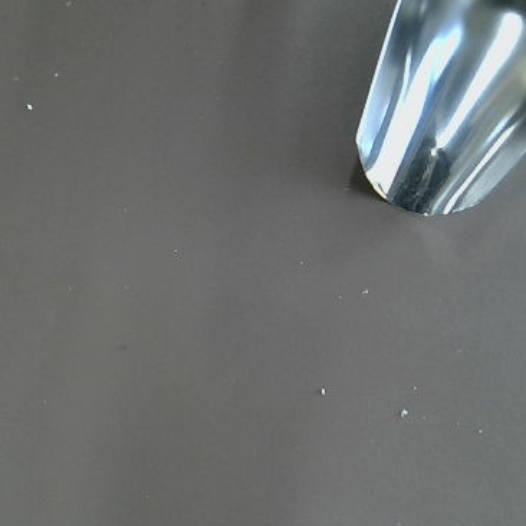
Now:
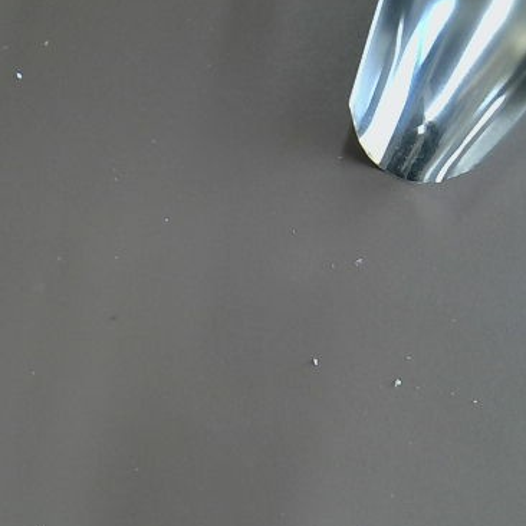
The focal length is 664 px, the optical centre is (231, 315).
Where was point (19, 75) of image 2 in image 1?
[30, 106]
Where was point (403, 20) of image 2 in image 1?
[410, 54]
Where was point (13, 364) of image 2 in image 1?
[25, 392]
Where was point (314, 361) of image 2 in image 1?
[321, 391]
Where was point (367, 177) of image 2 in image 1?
[373, 209]
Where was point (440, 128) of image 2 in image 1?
[450, 157]
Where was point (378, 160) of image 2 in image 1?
[385, 193]
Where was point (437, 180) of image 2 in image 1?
[444, 213]
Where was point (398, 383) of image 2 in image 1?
[405, 412]
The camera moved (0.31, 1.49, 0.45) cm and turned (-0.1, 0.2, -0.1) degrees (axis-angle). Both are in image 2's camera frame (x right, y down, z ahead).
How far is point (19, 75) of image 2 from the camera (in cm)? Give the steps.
In image 1: (30, 106)
Lens distortion: small
Corrected for the turn = (30, 106) rotated by (0.1, -0.2, 0.1) degrees = (28, 104)
Parallax in y = 104 - 75 = 29 px
Pixels from centre = 104 - 315 = -211 px
Depth = (focal length × move down - pixels from centre × move ahead) / parallax = (664 × 1.49 - (-211) × 0.45) / 29 = (989.36 - (-94.95)) / 29 = 1084.31 / 29 = 37.4 cm
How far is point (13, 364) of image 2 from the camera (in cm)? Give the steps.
In image 1: (25, 392)
Lens distortion: small
Corrected for the turn = (25, 392) rotated by (0.1, -0.2, 0.1) degrees = (22, 391)
Parallax in y = 391 - 364 = 27 px
Pixels from centre = 391 - 315 = 76 px
Depth = (focal length × move down - pixels from centre × move ahead) / parallax = (664 × 1.49 - 76 × 0.45) / 27 = (989.36 - 34.2) / 27 = 955.16 / 27 = 35.4 cm
